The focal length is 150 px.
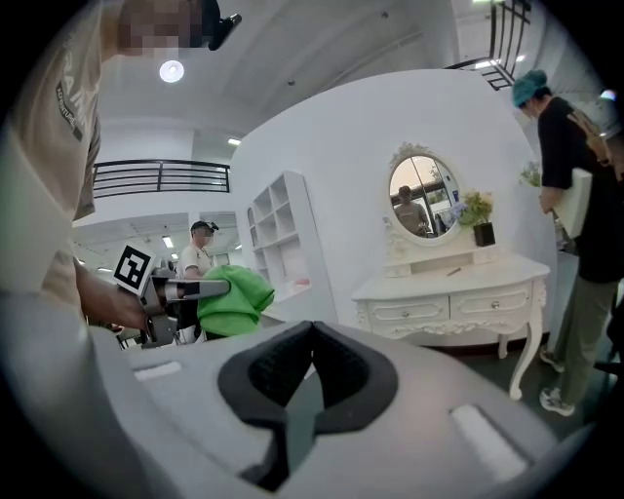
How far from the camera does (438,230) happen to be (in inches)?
32.27

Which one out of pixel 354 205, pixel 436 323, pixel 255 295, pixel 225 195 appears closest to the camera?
pixel 255 295

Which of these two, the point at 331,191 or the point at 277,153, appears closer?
the point at 331,191

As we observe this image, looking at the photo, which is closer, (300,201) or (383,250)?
(383,250)

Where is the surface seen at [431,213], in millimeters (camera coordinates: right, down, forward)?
(806, -238, 843)

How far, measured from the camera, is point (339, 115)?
1.143m

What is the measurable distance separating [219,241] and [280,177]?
11.743 ft

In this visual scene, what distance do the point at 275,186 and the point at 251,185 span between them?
110.4 cm

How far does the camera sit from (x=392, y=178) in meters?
0.964

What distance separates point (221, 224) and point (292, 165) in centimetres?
285.4

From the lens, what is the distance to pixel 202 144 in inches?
127.50

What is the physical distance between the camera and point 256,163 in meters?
2.161

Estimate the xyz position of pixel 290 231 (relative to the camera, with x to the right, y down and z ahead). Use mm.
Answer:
(-256, -186, 1583)

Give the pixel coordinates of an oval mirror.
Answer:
(421, 199)

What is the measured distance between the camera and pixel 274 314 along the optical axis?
46.51 inches

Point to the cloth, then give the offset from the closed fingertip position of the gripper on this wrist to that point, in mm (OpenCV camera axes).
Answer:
(234, 294), offset (-133, 29, 131)

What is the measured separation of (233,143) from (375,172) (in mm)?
4968

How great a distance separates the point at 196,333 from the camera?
0.200 m

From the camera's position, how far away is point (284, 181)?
1456 millimetres
